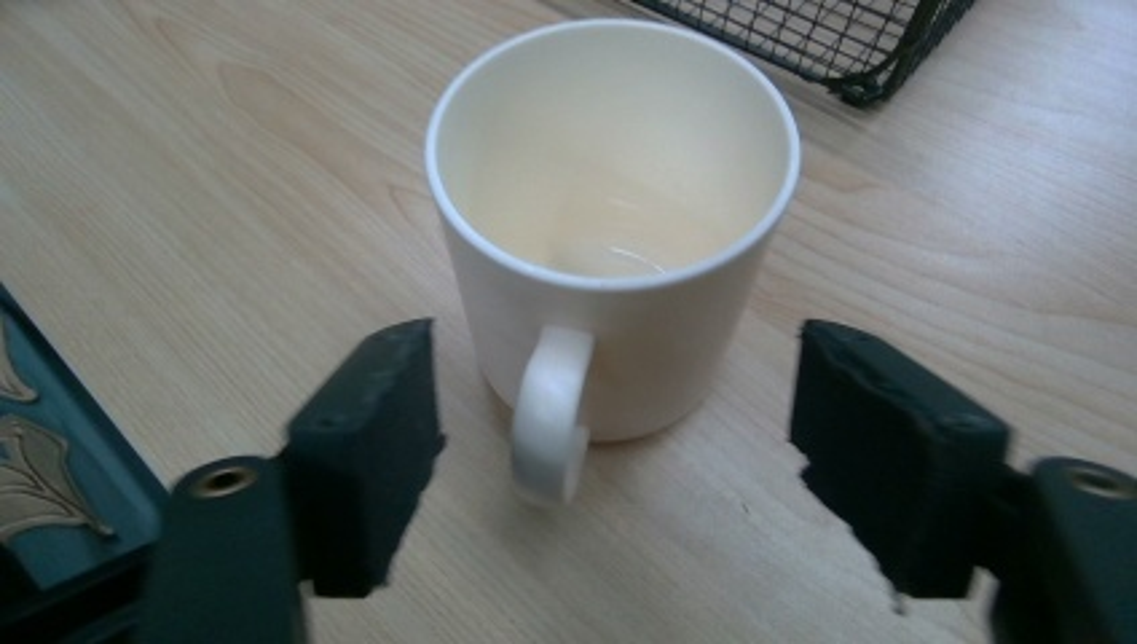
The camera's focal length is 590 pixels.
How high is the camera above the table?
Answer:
18.1 cm
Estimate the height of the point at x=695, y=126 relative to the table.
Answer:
5.9 cm
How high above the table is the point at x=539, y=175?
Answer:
4.2 cm
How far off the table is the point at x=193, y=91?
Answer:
0.0 cm
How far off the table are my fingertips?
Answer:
8.0 cm
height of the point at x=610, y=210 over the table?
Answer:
2.4 cm
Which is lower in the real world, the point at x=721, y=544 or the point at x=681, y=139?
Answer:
the point at x=721, y=544
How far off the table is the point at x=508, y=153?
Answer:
5.4 cm
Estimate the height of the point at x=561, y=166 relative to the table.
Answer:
4.2 cm
